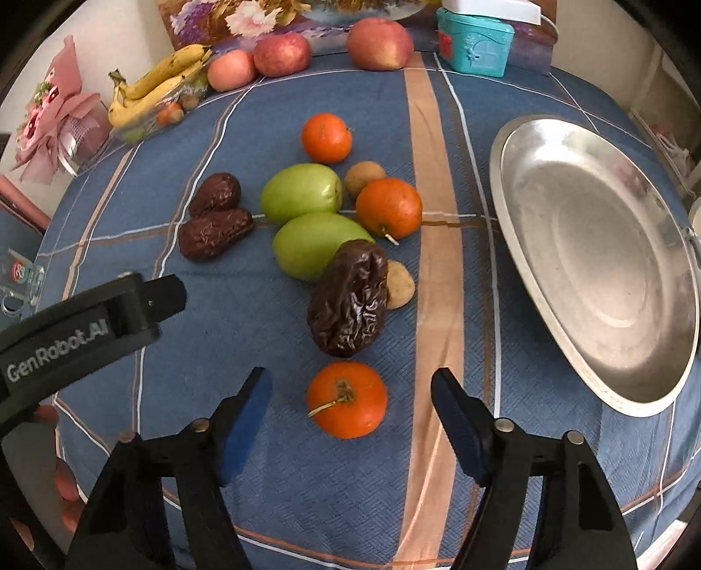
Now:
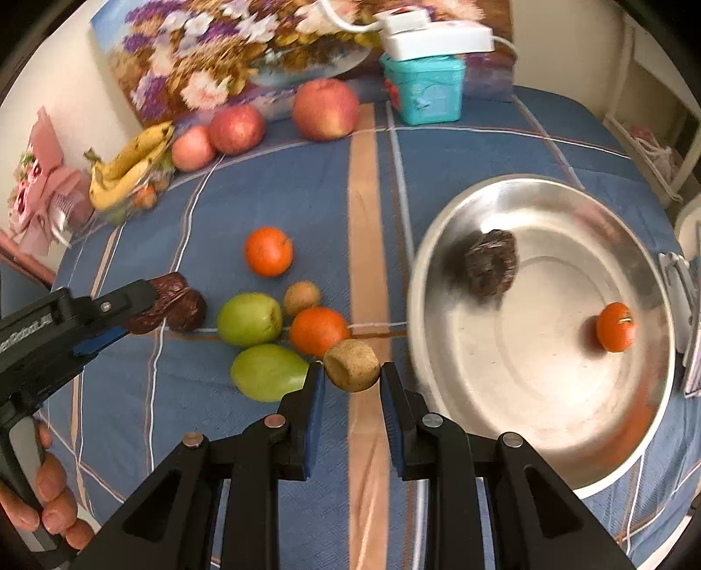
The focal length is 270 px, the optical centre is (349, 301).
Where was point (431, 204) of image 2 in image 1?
[487, 128]
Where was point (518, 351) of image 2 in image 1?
[576, 264]
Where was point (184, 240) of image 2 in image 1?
[216, 142]
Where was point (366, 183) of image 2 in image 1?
[424, 102]
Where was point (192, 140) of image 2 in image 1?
[233, 60]
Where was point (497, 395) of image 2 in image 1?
[563, 300]
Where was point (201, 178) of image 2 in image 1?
[238, 93]
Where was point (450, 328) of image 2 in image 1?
[519, 226]
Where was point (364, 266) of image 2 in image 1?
[428, 164]
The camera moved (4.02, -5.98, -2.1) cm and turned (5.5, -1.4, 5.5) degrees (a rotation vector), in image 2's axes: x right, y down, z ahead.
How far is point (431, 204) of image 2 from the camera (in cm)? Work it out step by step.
Same point in image 1: (487, 128)
Lens distortion: too large to triangulate
Depth ≈ 20.0 cm
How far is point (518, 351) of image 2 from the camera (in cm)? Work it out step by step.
Same point in image 1: (576, 264)
Lens distortion: too large to triangulate
Depth ≈ 15.0 cm
